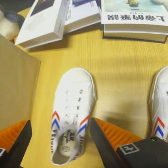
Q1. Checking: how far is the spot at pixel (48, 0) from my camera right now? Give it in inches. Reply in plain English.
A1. In camera coordinates, the spot at pixel (48, 0) has a depth of 12.1in.

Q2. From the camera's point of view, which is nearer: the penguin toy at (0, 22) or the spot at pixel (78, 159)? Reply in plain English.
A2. For the penguin toy at (0, 22) versus the spot at pixel (78, 159), closer to the camera is the spot at pixel (78, 159).

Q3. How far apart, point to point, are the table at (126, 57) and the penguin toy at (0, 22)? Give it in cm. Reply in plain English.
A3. distance from the table at (126, 57) to the penguin toy at (0, 22) is roughly 43.6cm

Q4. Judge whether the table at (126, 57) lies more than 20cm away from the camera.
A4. yes

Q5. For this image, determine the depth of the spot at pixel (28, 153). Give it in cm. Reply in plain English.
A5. From where the picture was taken, the spot at pixel (28, 153) is about 26.8cm away.

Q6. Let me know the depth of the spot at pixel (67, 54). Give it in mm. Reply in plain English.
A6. The z-distance from the camera to the spot at pixel (67, 54) is 322mm.

